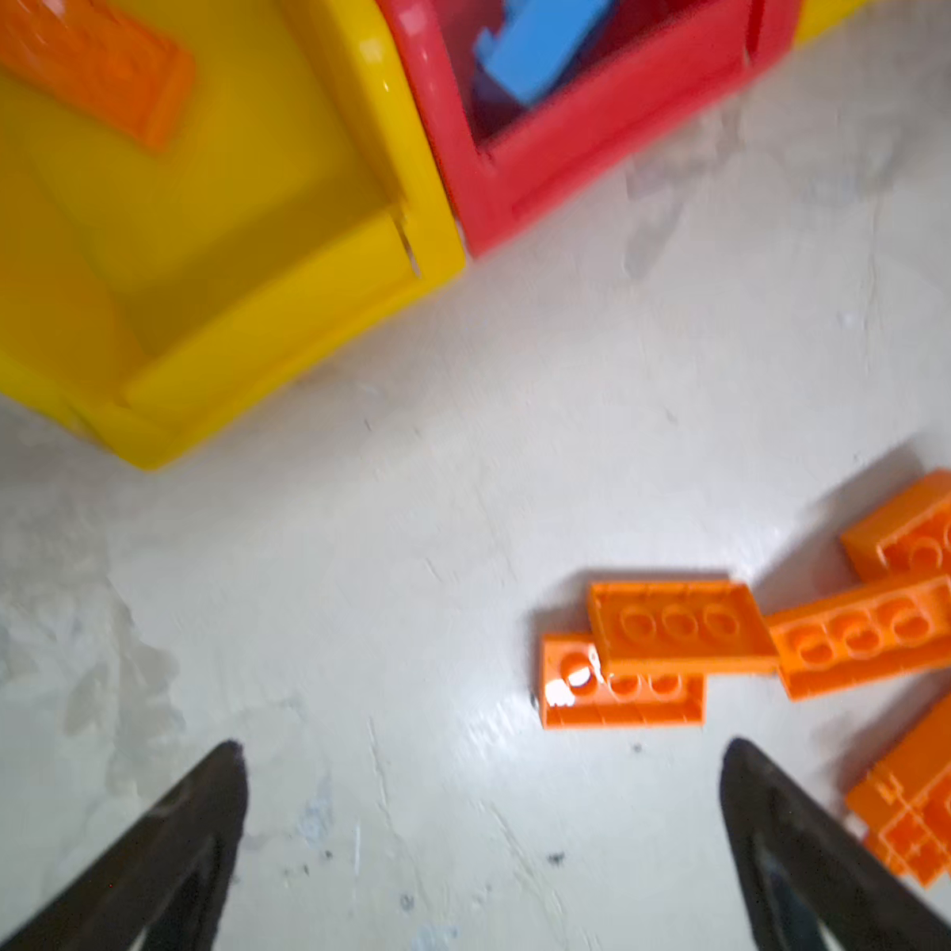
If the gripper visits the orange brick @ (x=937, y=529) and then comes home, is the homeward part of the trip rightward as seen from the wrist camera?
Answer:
No
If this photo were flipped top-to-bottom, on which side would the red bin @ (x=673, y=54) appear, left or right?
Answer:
Right
